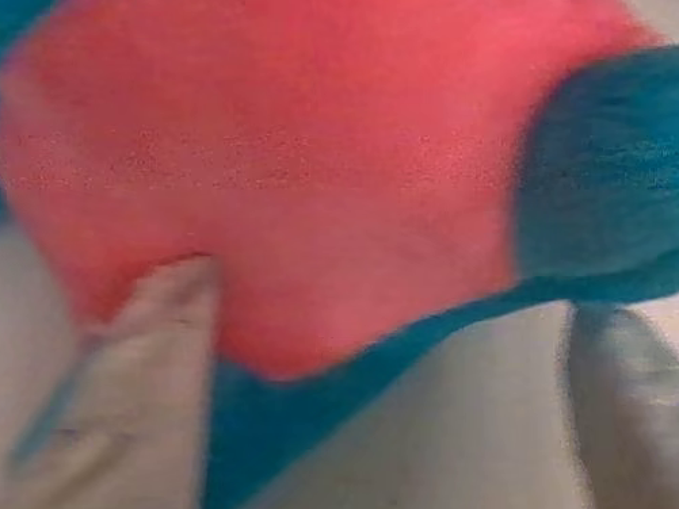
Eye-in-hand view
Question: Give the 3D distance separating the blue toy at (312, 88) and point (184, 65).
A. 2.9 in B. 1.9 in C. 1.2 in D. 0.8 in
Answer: D

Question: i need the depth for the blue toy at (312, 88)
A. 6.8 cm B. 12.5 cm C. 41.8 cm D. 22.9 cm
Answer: B

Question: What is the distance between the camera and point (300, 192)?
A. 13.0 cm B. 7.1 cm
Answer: A

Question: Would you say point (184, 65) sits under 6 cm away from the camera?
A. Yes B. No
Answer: B

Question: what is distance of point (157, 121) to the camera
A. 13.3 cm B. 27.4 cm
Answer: A

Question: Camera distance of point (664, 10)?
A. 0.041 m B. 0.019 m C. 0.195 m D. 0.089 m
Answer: C

